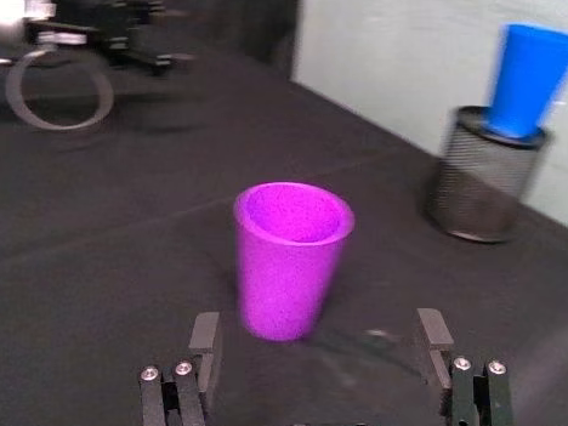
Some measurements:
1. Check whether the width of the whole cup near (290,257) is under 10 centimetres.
yes
